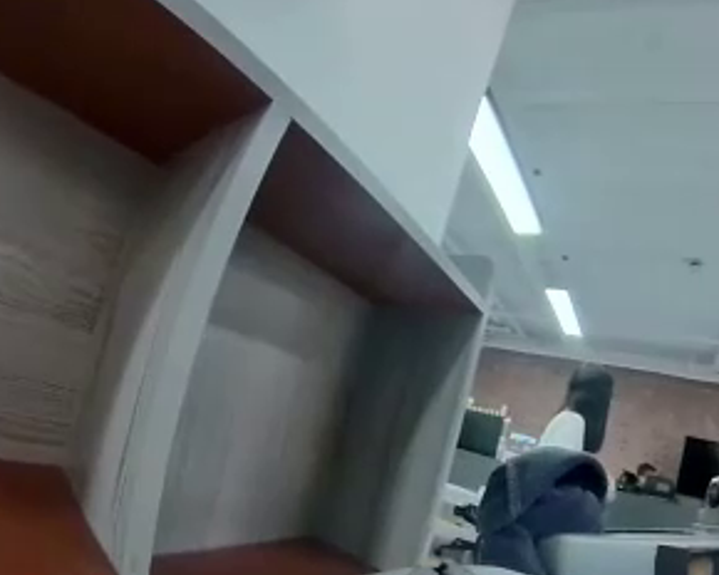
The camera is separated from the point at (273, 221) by 289 mm.
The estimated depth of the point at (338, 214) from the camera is 251 mm.
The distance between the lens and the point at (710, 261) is 2288 mm.
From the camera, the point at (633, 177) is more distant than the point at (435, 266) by 1776 mm.
